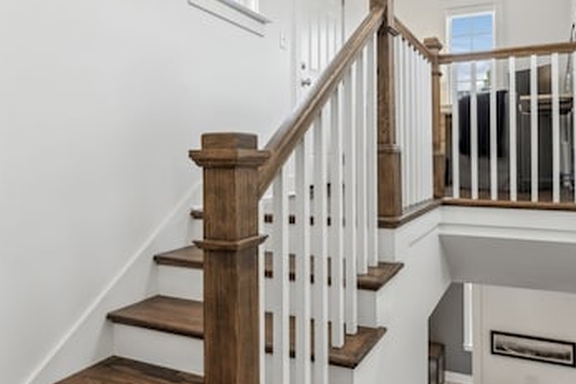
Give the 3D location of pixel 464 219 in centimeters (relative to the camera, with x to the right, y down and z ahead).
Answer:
(101, 15, 267)

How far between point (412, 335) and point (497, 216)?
2.91 ft

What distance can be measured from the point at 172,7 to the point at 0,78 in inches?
38.9

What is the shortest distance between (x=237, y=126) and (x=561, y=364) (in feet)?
13.4

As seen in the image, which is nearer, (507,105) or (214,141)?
(214,141)

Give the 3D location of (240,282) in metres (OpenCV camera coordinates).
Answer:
(-0.09, 0.19, 1.06)

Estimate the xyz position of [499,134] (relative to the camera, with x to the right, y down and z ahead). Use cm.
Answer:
(146, -40, 318)

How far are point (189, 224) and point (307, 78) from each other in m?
1.74

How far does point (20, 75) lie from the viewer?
5.88 ft

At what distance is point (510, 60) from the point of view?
2491 millimetres

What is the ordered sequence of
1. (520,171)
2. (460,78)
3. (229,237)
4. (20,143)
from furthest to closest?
(460,78)
(520,171)
(20,143)
(229,237)

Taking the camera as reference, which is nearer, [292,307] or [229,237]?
[229,237]

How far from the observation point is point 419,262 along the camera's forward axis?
233cm

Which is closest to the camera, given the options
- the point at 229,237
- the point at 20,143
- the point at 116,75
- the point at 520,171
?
the point at 229,237

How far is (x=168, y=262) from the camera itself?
2322 mm

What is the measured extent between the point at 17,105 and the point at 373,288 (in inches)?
55.9

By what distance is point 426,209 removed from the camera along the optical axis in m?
2.37

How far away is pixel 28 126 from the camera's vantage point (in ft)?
6.01

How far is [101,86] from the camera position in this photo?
2107mm

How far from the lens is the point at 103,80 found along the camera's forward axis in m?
2.11

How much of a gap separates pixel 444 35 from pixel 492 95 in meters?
3.17

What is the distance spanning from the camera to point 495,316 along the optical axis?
5.15m

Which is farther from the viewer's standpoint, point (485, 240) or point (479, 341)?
point (479, 341)
